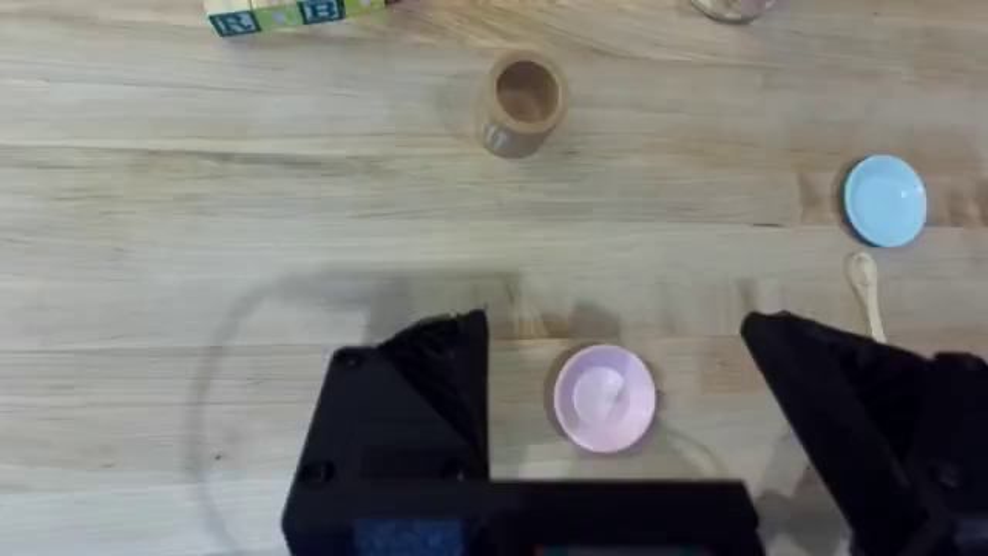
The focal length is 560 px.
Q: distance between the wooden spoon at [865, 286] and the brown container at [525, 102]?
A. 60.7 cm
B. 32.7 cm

B. 32.7 cm

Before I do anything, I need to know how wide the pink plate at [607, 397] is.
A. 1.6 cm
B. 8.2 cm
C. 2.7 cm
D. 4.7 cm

B. 8.2 cm

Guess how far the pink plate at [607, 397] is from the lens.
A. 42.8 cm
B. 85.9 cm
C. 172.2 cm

A. 42.8 cm

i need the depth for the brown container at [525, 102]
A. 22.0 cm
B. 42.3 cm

B. 42.3 cm

